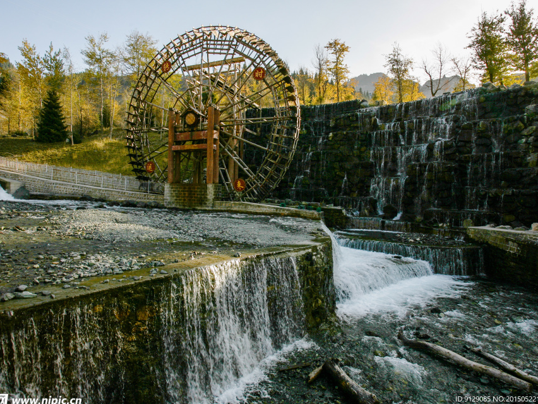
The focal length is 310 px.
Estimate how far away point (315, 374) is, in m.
4.451
